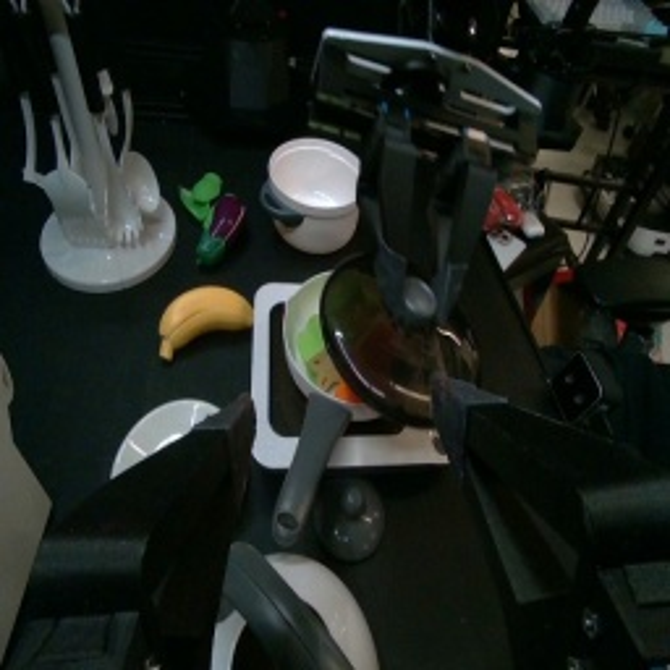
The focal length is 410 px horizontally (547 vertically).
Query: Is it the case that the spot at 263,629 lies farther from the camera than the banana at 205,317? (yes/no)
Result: No.
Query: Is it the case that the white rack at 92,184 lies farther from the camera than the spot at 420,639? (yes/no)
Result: Yes.
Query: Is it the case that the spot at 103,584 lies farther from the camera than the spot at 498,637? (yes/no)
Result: No.
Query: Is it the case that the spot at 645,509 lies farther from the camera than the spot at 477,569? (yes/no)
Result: No.
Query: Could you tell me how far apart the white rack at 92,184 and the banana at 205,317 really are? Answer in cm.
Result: It's about 14 cm.
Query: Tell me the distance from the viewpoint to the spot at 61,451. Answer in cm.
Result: That's 30 cm.
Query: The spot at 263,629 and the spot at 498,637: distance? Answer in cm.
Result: roughly 20 cm
